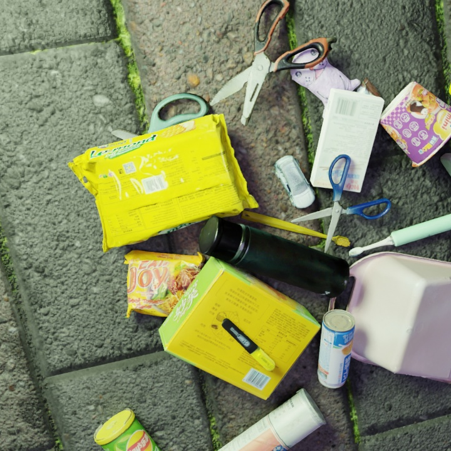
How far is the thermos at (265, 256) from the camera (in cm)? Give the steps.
Edges: (199, 233), (348, 283)
Physical span across the line of sight ≈ 24.8 cm
Span in the image = √((348 - 199)² + (283 - 233)²) = 157 px
Focal length ≈ 570 px
Distance from the camera = focal length · physical span / span in the image = 570 · 24.8 / 157 = 90.0 cm
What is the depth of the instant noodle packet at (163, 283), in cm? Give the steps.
Edges: (124, 261), (203, 261)
Physical span across the line of sight ≈ 12.7 cm
Span in the image = 203 - 124 = 79 px
Distance from the camera = focal length · physical span / span in the image = 570 · 12.7 / 79 = 91.6 cm
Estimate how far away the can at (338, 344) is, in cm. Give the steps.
Edges: (340, 309), (331, 388)
Physical span across the line of sight ≈ 13.3 cm
Span in the image = √((340 - 331)² + (388 - 309)²) = 80 px
Distance from the camera = focal length · physical span / span in the image = 570 · 13.3 / 80 = 94.8 cm
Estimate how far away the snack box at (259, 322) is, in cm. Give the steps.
Edges: (180, 297), (294, 363)
Physical span across the line of sight ≈ 20.9 cm
Span in the image = √((294 - 180)² + (363 - 297)²) = 132 px
Distance from the camera = focal length · physical span / span in the image = 570 · 20.9 / 132 = 90.2 cm
